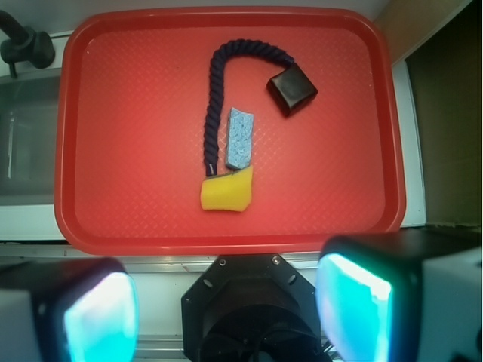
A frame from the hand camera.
Input: To grasp the yellow sponge, what opening width is needed?
Output: 5.8cm
Input: How much distance lies between the grey faucet located at (22, 42) and the black box located at (290, 88), point to point?
Output: 33.7cm
Input: Estimate the distance that separates the yellow sponge located at (226, 189) and the red tray located at (136, 135).
Output: 13.1cm
